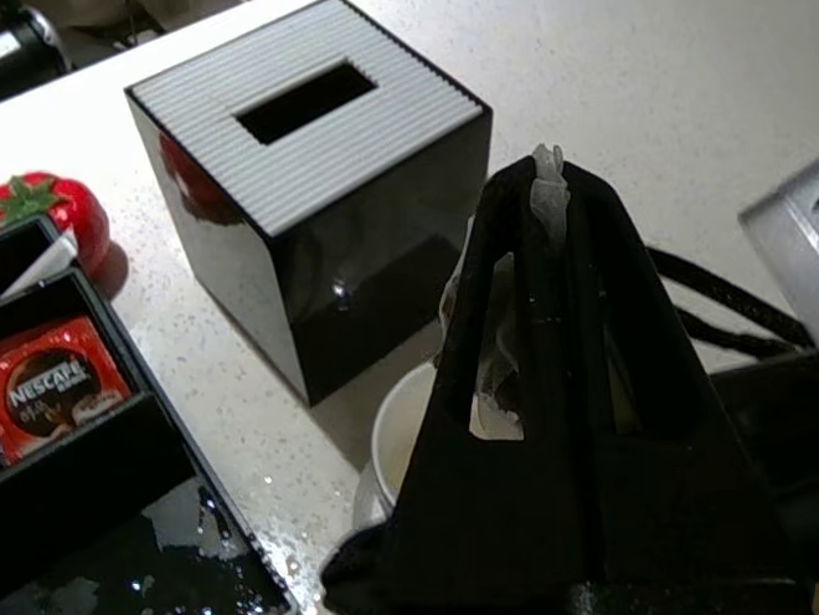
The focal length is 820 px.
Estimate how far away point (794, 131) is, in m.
0.629
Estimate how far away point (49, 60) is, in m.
1.251
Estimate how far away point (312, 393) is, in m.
0.452
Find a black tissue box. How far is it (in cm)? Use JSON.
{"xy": [314, 136], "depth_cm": 38.7}
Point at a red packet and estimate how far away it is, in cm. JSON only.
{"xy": [45, 380], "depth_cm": 40.8}
